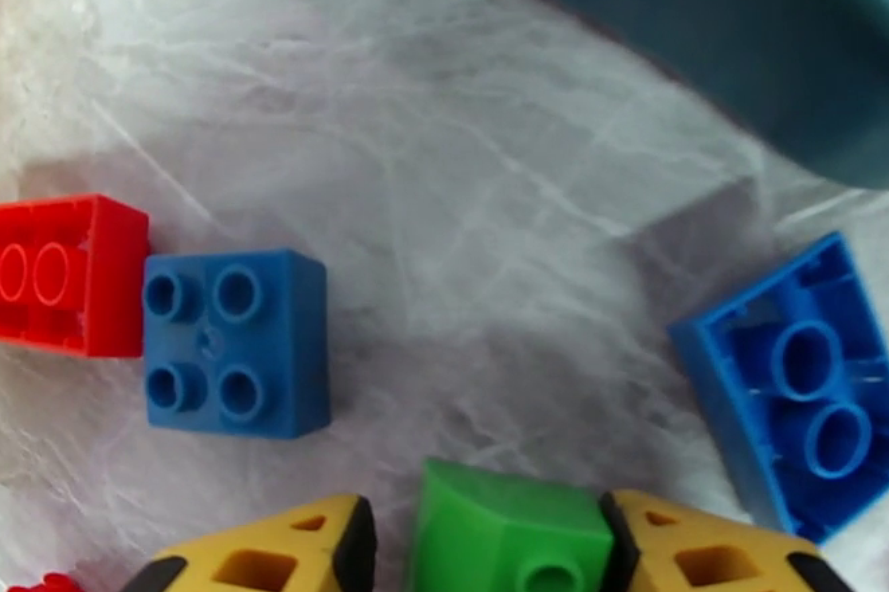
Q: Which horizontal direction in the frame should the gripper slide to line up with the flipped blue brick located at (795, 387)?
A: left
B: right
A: B
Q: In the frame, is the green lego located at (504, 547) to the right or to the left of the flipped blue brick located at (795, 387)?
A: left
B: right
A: A
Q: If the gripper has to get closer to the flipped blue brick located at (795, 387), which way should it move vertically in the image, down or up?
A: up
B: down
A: A
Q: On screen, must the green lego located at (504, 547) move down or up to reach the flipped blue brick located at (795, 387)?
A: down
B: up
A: B
